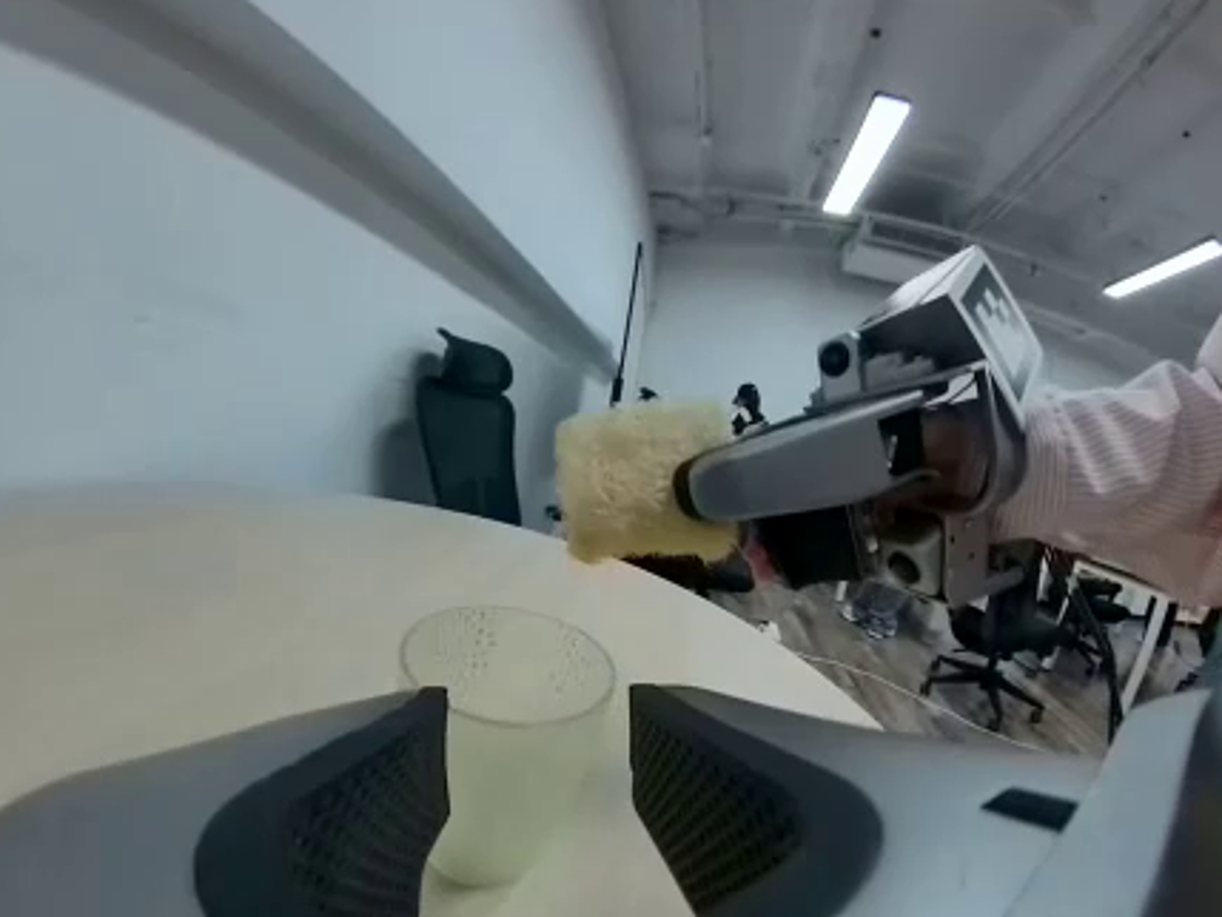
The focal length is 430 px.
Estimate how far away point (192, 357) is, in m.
0.565
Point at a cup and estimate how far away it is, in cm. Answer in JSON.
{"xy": [528, 682], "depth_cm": 16.3}
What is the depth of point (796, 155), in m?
2.356
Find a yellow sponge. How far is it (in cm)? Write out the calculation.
Pixel: (616, 459)
Edges: (646, 402), (646, 553)
Apparent size = 553 - 402 = 151 px
True size: about 5.8 cm
Depth = focal length * true size / apparent size = 430 * 5.8 / 151 = 16.5 cm
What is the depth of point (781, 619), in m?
2.616
